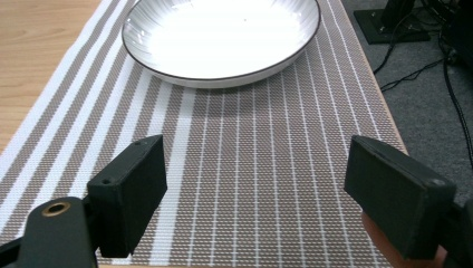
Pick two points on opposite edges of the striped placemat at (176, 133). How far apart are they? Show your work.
Real size ≈ 30.2 cm
Opposite edges: (17, 133), (396, 133)
Size in the image = 396 - 17 = 379 px
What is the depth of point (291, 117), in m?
0.189
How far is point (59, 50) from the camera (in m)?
0.267
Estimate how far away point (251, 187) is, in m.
0.160
